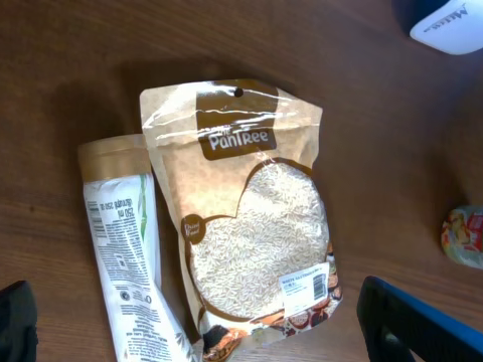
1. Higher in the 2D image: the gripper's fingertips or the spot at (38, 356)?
In the 2D image, the gripper's fingertips appear higher than the spot at (38, 356).
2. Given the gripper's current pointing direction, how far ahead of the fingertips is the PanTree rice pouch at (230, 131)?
Moving straight along its axis, the tool tip reaches the level of the PanTree rice pouch at (230, 131) after 19.3 centimeters.
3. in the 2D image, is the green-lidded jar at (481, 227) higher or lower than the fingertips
The green-lidded jar at (481, 227) is higher in the 2D image.
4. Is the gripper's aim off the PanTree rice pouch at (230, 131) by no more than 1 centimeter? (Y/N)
N.
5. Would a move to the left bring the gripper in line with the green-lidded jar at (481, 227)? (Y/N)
N.
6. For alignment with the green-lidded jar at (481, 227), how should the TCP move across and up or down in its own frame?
The alignment correction needed for the green-lidded jar at (481, 227) in gripper coordinates is 28.6 centimeters right and 11.3 centimeters down.
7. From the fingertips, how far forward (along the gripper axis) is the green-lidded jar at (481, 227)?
Measured along the approach axis, the fingertips are short of the green-lidded jar at (481, 227) by 20.3 centimeters.
